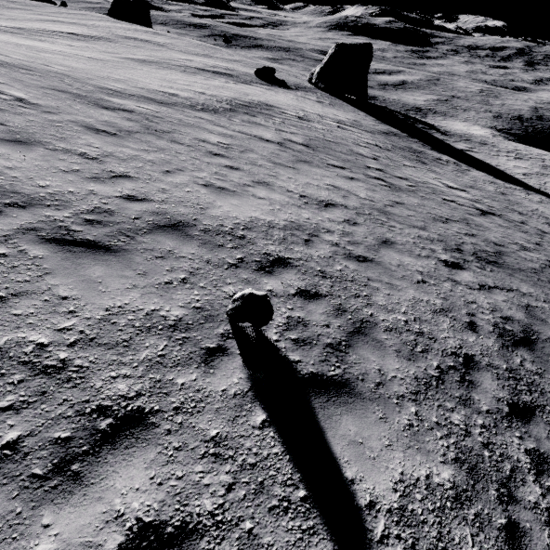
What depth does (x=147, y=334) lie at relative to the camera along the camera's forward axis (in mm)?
3842

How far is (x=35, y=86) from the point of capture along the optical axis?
33.4 ft

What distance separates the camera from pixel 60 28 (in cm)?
4127

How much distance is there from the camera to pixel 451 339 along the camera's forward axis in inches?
240

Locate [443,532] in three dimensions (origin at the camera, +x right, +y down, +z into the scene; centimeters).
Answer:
(184, 283, 320)

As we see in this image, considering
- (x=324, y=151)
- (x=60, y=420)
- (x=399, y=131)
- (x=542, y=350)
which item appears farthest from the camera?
(x=399, y=131)

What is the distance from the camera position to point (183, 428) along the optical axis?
312 centimetres

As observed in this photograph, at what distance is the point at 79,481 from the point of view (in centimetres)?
249

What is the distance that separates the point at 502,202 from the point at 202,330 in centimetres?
2159

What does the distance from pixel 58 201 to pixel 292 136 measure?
504 inches

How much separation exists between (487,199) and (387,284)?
15.5 metres

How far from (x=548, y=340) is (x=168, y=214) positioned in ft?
30.7

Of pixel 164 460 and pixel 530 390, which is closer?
pixel 164 460

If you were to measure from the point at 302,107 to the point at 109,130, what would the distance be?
70.2 feet

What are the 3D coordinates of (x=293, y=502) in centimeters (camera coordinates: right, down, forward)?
(18, 230, 293)

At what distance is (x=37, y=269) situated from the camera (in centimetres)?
401

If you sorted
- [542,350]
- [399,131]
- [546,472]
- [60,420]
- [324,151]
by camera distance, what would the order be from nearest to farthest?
[60,420] → [546,472] → [542,350] → [324,151] → [399,131]

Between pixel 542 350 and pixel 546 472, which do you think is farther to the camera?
pixel 542 350

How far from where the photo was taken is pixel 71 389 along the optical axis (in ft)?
9.88

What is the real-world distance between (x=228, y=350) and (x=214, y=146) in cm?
885

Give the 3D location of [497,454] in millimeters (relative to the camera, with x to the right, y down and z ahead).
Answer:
(3235, 2623, 4310)

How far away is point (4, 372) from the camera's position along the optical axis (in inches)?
114

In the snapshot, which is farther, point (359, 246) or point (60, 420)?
point (359, 246)
